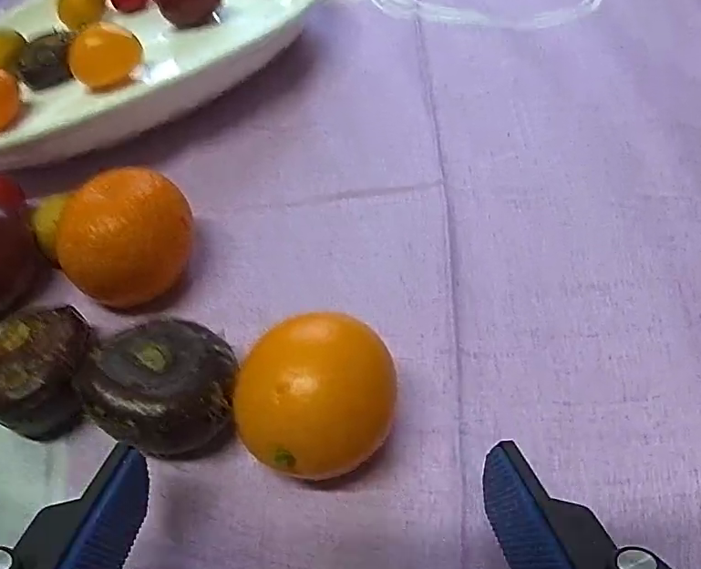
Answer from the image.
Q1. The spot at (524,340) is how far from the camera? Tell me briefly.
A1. The depth of the spot at (524,340) is 15.1 cm.

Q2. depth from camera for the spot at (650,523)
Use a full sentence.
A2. The photo places the spot at (650,523) at a depth of 11.1 cm.

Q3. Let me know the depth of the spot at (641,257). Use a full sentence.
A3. In camera coordinates, the spot at (641,257) has a depth of 16.3 cm.

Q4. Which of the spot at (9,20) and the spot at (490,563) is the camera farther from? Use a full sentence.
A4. Between the spot at (9,20) and the spot at (490,563), the object deeper in the scene is the spot at (9,20).

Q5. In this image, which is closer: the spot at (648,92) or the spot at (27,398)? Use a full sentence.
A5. From the camera's viewpoint, the closer of the spot at (648,92) and the spot at (27,398) is the spot at (27,398).

